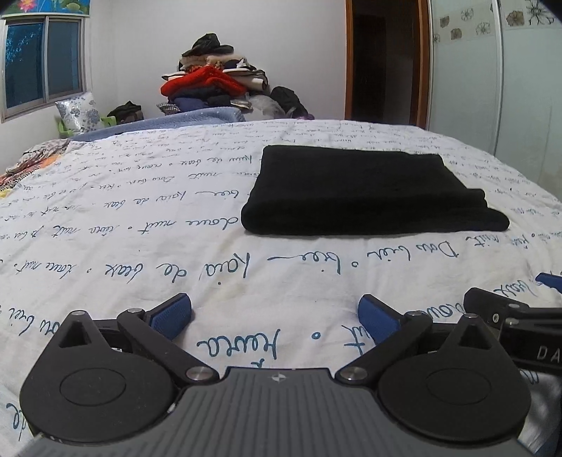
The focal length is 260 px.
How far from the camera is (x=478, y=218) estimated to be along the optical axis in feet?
0.698

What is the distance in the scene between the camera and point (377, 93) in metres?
3.367

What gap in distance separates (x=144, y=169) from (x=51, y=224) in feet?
0.631

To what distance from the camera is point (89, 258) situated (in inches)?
7.34

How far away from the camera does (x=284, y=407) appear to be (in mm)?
52

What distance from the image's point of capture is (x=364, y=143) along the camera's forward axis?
0.560 m

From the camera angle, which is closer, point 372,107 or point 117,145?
point 117,145

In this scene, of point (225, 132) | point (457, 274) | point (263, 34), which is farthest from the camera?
point (263, 34)

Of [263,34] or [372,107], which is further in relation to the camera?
[372,107]

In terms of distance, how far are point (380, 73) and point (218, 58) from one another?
259.4cm

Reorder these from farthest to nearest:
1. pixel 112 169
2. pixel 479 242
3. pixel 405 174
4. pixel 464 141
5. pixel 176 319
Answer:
pixel 464 141 → pixel 112 169 → pixel 405 174 → pixel 479 242 → pixel 176 319

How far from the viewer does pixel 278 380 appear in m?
0.060

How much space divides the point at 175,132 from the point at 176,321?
0.779 m

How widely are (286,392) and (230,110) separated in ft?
4.461

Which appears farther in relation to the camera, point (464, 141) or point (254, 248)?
point (464, 141)

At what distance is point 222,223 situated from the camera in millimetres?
233

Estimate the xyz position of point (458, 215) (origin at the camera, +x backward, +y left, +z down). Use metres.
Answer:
(-0.217, -0.181, -0.022)

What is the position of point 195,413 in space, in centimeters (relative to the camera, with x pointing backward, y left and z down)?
(-4.8, 1.9, 4.0)

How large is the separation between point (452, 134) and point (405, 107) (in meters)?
2.796

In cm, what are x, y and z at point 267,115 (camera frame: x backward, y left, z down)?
(-209.0, 8.4, -105.2)

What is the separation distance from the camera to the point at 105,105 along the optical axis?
2.279 meters

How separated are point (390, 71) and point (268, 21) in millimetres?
2148

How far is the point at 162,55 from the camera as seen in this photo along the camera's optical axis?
2.186m
